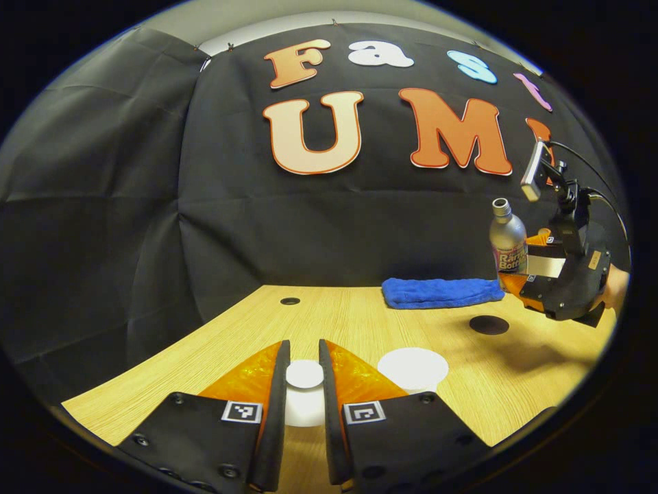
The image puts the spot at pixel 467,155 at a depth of 0.504 m.
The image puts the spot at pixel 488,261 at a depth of 0.576 m.
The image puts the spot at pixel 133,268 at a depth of 0.403 m.
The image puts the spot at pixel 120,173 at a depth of 0.339 m.
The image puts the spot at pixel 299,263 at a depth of 0.684 m.
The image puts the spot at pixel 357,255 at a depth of 0.661 m.
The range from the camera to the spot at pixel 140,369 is 0.183 m.
